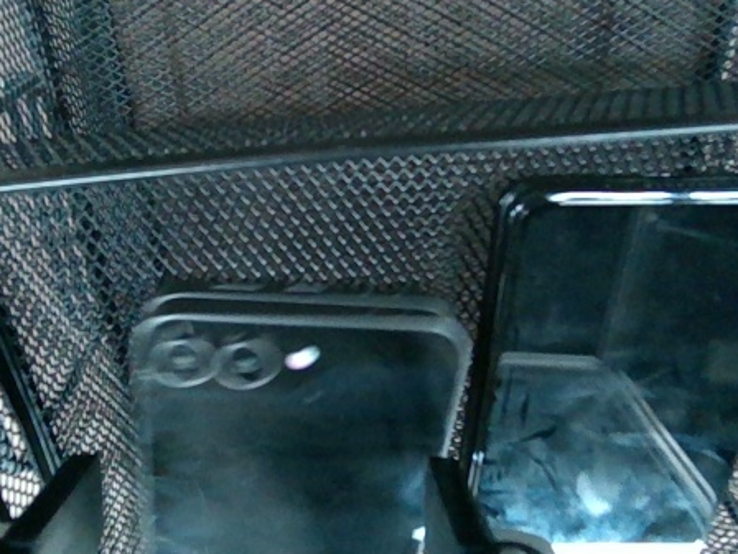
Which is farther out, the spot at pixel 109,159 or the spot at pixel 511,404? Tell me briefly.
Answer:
The spot at pixel 511,404, by depth.
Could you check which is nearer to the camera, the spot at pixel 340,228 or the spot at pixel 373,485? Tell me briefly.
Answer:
I'd say the spot at pixel 373,485.
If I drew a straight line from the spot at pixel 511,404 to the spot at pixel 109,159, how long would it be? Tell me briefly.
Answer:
approx 0.110m
